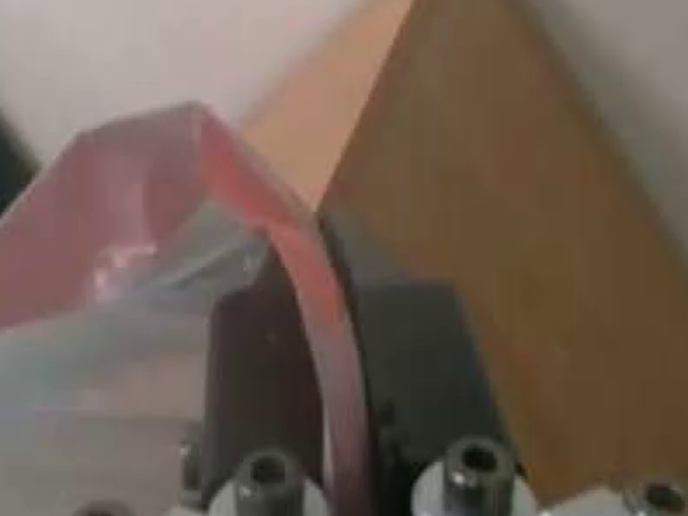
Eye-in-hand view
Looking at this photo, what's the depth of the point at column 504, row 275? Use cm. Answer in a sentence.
I'd estimate 47.2 centimeters.
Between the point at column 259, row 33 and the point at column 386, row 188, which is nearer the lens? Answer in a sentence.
The point at column 386, row 188 is nearer the lens.
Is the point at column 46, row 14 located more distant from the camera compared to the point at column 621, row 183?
yes
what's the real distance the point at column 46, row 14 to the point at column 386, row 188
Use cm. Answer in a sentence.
I'd say 43.8 centimeters.
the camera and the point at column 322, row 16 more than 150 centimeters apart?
no
